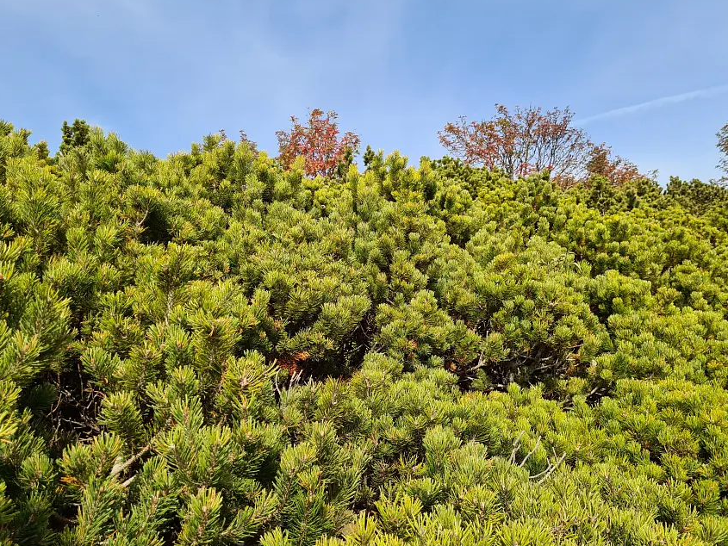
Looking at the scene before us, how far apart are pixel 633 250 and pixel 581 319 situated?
1393mm

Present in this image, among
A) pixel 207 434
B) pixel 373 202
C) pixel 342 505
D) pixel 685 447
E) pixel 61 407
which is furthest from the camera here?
pixel 373 202

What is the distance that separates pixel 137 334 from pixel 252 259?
4.15 feet

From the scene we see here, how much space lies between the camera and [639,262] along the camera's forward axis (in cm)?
412

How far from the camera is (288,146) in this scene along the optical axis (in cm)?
2022

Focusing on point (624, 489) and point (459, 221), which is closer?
point (624, 489)

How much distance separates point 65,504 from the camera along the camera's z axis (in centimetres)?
133

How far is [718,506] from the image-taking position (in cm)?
224

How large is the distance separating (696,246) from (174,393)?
5.46 m

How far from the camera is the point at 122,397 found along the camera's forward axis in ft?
4.77

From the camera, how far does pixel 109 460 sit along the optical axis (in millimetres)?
1368

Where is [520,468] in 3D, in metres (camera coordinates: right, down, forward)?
(0.83, 1.03, 1.99)

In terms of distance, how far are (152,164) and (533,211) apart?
481 centimetres

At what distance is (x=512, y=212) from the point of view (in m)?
5.03

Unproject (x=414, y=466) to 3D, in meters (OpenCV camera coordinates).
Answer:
(0.30, 1.14, 2.20)

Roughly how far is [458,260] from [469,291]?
1.43 ft

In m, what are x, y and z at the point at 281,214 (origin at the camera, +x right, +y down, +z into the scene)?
(-0.86, -0.62, 3.77)

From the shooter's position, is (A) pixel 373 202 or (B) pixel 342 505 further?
(A) pixel 373 202

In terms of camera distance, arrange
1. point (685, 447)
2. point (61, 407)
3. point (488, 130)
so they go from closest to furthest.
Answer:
1. point (61, 407)
2. point (685, 447)
3. point (488, 130)

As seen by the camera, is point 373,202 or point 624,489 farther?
point 373,202

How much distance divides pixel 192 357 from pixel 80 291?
2.30ft

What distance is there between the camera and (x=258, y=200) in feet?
12.8

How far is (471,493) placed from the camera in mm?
1575
